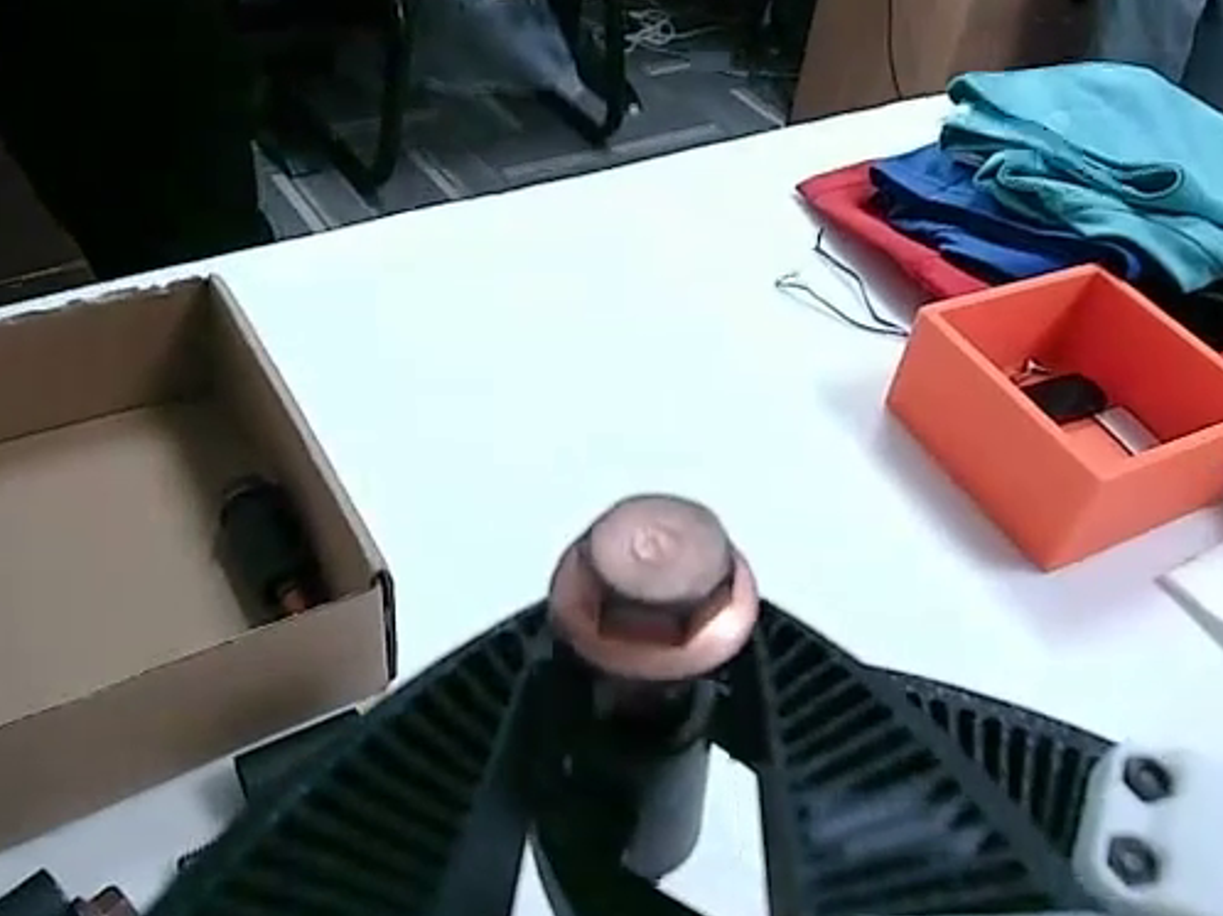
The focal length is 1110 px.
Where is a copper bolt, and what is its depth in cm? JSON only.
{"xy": [654, 597], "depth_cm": 11.7}
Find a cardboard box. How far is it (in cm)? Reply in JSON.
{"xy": [69, 654], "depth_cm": 32.6}
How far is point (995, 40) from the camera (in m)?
1.812
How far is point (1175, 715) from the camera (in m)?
0.365
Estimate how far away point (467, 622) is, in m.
0.354
